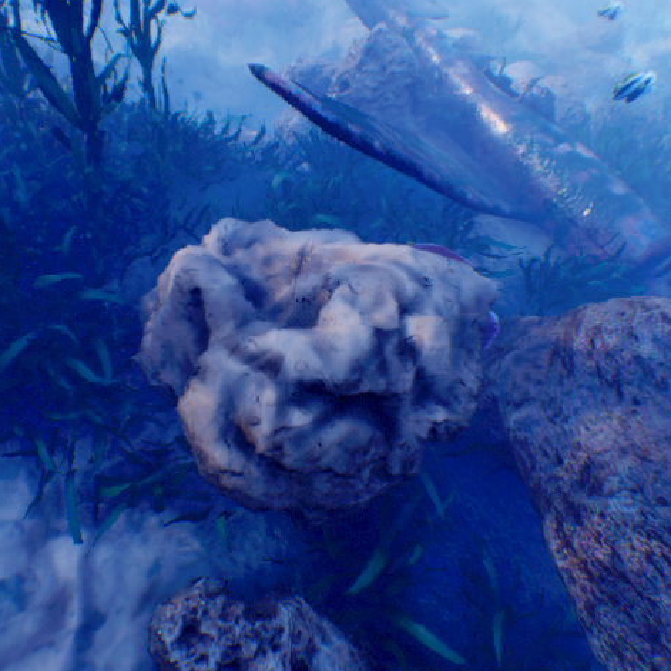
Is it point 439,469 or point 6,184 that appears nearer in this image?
point 439,469

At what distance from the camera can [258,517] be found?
449 cm

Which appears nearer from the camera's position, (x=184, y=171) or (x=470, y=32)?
(x=184, y=171)

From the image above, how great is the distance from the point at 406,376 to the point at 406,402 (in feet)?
1.02

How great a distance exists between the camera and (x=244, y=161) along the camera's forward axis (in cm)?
813

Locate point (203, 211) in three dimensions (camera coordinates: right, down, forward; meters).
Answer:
(-1.95, -1.83, 6.36)

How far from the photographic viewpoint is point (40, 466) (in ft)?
14.6

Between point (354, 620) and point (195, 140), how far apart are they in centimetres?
668

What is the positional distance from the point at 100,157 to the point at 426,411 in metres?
4.35

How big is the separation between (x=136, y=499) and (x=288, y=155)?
20.9ft

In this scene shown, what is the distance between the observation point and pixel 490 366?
212 inches

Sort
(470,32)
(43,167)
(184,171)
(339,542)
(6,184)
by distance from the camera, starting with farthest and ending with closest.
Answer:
(470,32) > (184,171) > (43,167) > (6,184) > (339,542)

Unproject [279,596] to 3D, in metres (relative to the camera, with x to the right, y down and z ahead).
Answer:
(-0.47, 2.05, 3.84)

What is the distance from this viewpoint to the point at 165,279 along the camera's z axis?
4350 mm

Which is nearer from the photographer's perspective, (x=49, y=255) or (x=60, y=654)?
(x=60, y=654)

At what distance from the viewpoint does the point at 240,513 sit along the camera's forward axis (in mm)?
4534

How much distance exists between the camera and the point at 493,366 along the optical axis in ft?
17.5

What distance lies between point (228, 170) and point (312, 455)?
5.99 metres

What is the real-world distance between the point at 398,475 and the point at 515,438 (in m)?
1.49

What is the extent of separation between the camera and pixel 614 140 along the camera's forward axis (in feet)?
36.7

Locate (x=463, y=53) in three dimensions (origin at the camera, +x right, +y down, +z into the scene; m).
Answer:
(2.73, -6.09, 9.55)

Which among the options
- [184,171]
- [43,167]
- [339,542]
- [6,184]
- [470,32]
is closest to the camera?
[339,542]

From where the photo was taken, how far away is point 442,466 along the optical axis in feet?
17.2
